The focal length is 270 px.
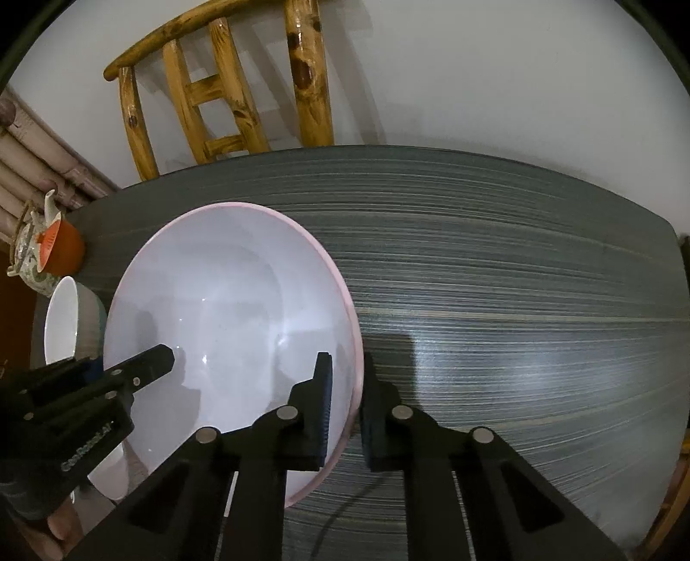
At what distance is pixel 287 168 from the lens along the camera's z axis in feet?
0.727

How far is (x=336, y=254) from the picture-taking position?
19.2cm

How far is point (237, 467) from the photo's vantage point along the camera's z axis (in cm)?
6.1

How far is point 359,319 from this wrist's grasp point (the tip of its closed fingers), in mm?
52

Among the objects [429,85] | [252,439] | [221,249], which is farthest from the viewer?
[429,85]

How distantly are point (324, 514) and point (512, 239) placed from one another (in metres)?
0.250

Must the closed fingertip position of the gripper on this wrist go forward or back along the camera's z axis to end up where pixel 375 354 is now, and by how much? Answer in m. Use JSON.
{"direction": "forward", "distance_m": 0.039}

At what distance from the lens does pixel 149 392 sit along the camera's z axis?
13.1 cm

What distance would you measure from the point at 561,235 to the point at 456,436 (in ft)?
0.688

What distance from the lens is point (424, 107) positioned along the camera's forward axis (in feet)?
1.007

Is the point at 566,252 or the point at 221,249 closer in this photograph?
the point at 221,249

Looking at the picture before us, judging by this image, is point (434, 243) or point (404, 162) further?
point (404, 162)

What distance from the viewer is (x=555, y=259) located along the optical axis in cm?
16.7

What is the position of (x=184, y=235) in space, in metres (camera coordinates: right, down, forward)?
(-0.090, -0.032, 0.129)

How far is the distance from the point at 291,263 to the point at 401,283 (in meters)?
0.079

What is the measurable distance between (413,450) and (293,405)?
43mm

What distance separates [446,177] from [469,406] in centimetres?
17.9

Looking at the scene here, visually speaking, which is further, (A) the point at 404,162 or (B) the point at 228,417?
(A) the point at 404,162

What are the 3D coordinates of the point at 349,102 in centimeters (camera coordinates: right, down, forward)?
(1.0, -28.6, 32.9)

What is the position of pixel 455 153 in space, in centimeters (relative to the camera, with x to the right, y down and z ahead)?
(10.3, -12.7, 20.5)

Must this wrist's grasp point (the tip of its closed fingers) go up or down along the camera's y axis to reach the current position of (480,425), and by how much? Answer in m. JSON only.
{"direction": "down", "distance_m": 0.053}

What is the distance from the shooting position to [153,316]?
0.140m

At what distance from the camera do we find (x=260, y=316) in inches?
6.48

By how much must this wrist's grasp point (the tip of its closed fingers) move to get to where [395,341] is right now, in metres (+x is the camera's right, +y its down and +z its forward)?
(0.033, -0.005, 0.040)

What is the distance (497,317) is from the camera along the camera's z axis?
0.163m

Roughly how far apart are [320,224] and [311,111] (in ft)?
0.498

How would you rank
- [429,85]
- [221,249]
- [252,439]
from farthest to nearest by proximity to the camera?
[429,85] → [221,249] → [252,439]
